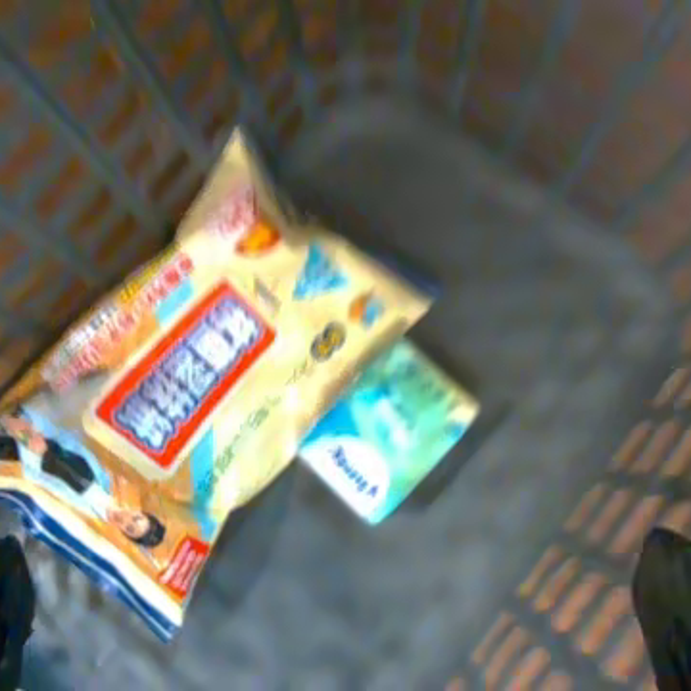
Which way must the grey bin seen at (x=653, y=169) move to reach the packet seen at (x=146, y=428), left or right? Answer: Left.
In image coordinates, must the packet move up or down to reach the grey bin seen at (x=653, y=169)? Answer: Up.
